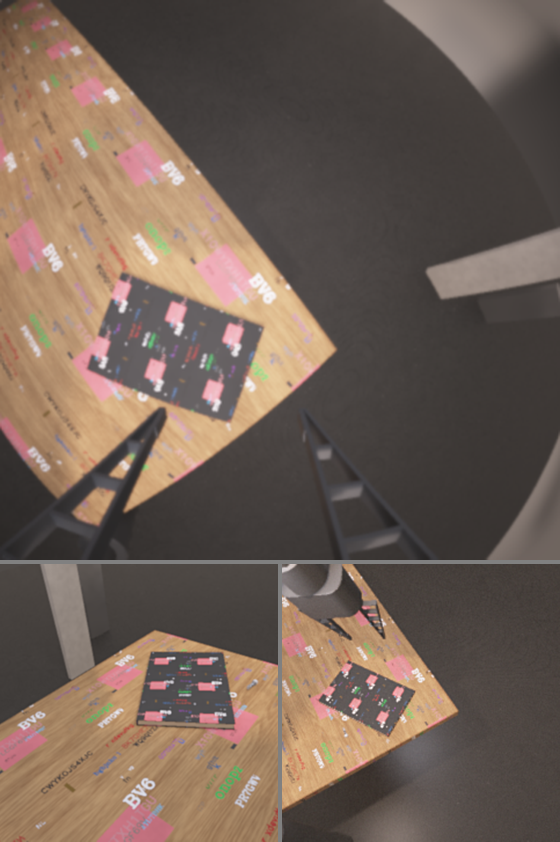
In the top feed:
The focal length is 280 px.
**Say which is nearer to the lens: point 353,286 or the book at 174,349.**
the book at 174,349

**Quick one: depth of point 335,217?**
1.42 m

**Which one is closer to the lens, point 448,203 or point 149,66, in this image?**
point 149,66

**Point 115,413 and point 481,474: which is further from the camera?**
point 481,474

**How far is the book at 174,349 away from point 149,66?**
1.78 m

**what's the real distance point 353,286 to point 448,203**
1.11 m

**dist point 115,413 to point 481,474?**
2.76 m

